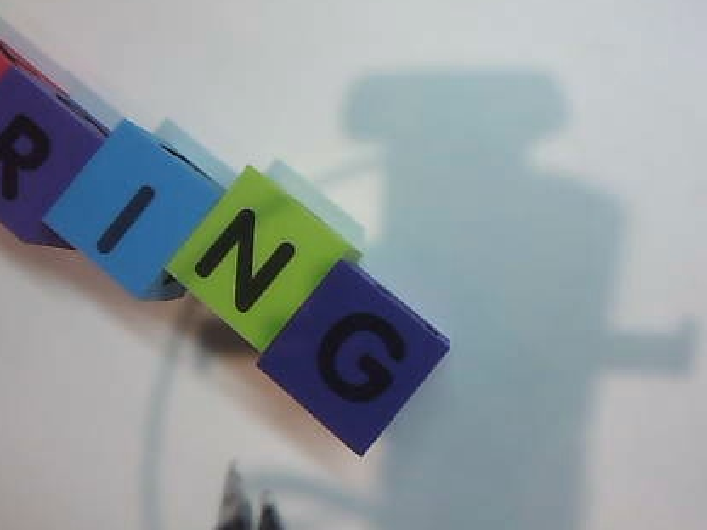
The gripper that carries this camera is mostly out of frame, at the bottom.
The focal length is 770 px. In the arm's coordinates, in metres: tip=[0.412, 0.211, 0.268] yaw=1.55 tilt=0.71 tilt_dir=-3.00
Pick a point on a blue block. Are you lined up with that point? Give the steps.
Blue block: at (135, 204)
Where the gripper would land if it went straight down: (375, 402)
Error right in the image ≈ -0.090 m
Error up in the image ≈ 0.070 m
Image right, in the arm's axes = (cos(yaw), sin(yaw)) = (cos(1.55), sin(1.55)) = (0.021, 1.000)
Image up, in the arm's axes = (-sin(yaw), cos(yaw)) = (-1.000, 0.021)
Move = error right * image right + error up * image up = -0.090 * (0.021, 1.000) + 0.070 * (-1.000, 0.021) = (-0.072, -0.089) m
Target = tip + move = (0.412, 0.211) + (-0.072, -0.089) = (0.340, 0.122) m
Distance to move = sqrt((-0.072)^2 + (-0.089)^2) = 0.114 m
Lined up (within 0.02 m)? 0.114 >= 0.02, so no
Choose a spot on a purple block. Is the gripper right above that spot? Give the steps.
Purple block: at (354, 352)
Where the gripper would land if it went straight down: (375, 402)
Error right in the image ≈ -0.007 m
Error up in the image ≈ 0.017 m
Image right, in the arm's axes = (cos(yaw), sin(yaw)) = (cos(1.55), sin(1.55)) = (0.021, 1.000)
Image up, in the arm's axes = (-sin(yaw), cos(yaw)) = (-1.000, 0.021)
Move = error right * image right + error up * image up = -0.007 * (0.021, 1.000) + 0.017 * (-1.000, 0.021) = (-0.017, -0.007) m
Target = tip + move = (0.412, 0.211) + (-0.017, -0.007) = (0.395, 0.204) m
Distance to move = sqrt((-0.017)^2 + (-0.007)^2) = 0.018 m
Lined up (within 0.02 m)? 0.018 < 0.02, so yes
